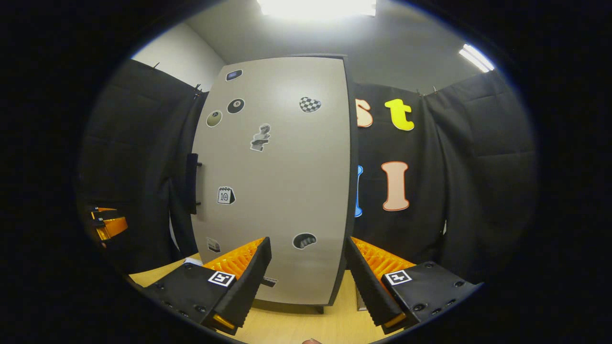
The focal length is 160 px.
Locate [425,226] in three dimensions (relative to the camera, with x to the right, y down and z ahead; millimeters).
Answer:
(667, 323, 618)

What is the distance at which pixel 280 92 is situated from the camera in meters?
0.317

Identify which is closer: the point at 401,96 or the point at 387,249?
the point at 387,249

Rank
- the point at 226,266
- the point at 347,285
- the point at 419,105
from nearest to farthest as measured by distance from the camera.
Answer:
the point at 226,266 → the point at 347,285 → the point at 419,105

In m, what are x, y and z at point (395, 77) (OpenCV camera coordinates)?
(0.746, -0.937, 0.859)

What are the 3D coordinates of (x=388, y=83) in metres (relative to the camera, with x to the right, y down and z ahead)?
(0.633, -0.806, 0.854)

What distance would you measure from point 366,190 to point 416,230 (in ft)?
1.364

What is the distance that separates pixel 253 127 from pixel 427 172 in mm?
891

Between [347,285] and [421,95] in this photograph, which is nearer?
[347,285]

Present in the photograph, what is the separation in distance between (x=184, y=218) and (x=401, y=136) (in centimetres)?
133.4

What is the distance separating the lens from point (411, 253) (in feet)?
2.009

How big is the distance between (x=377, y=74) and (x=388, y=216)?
119.8 cm

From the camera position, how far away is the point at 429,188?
0.654 m

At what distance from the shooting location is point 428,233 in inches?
23.58

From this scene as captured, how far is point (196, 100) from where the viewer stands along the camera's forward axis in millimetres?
711

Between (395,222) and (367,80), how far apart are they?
1116 millimetres

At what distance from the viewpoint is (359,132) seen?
2.638ft

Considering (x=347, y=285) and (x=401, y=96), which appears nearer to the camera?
(x=347, y=285)

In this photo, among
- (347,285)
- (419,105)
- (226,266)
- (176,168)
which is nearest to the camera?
(226,266)

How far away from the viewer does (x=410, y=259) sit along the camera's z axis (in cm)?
60.6

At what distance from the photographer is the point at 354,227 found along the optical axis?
0.712m

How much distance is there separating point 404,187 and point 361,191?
251mm

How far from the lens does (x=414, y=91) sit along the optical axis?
0.796m
